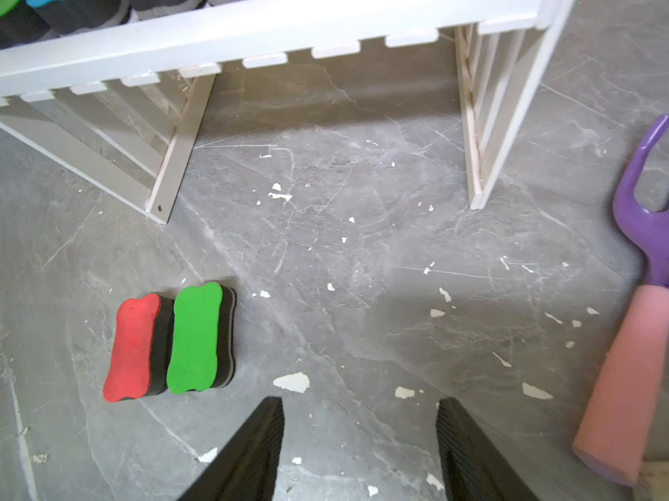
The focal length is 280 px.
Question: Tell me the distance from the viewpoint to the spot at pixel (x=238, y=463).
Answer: 67 millimetres

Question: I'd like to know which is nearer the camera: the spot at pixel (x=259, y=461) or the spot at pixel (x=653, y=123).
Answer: The spot at pixel (x=259, y=461)

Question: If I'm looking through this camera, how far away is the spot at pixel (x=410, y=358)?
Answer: 187 millimetres

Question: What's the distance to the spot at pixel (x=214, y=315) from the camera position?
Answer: 213 millimetres

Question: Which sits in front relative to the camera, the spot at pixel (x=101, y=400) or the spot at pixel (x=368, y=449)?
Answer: The spot at pixel (x=368, y=449)

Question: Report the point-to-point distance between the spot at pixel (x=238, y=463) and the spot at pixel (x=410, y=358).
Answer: 143 millimetres

